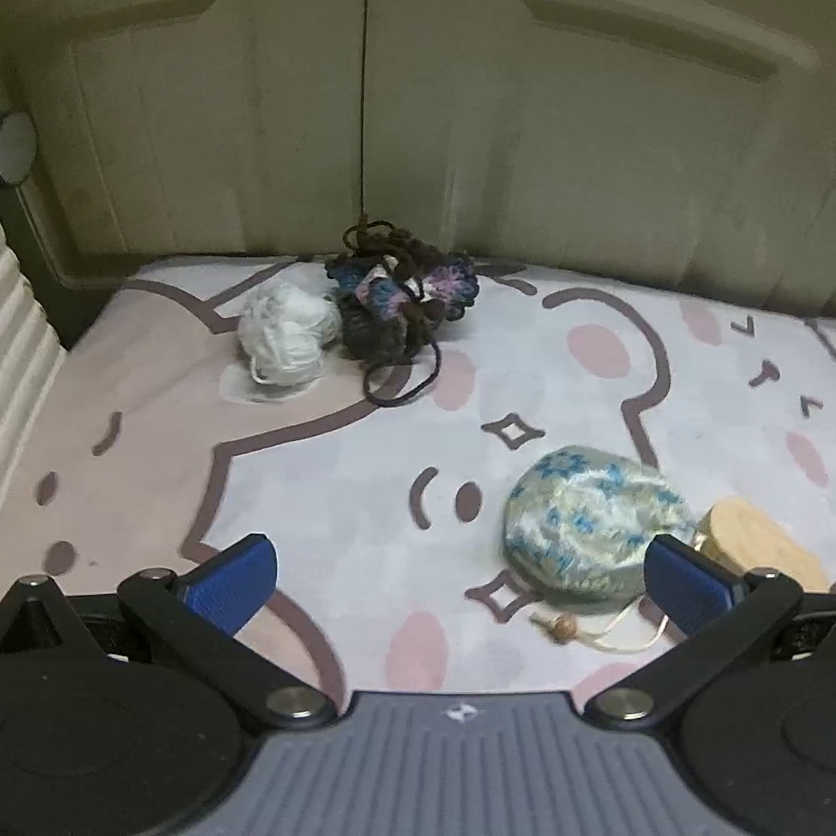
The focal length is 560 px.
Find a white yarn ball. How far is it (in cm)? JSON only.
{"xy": [286, 336], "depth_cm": 30.7}
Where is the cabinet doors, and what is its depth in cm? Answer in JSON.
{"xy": [537, 111], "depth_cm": 31.4}
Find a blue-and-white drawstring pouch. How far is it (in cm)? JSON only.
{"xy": [593, 541], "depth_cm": 25.7}
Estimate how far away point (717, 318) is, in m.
0.41
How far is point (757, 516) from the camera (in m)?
0.29
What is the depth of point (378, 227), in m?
0.39
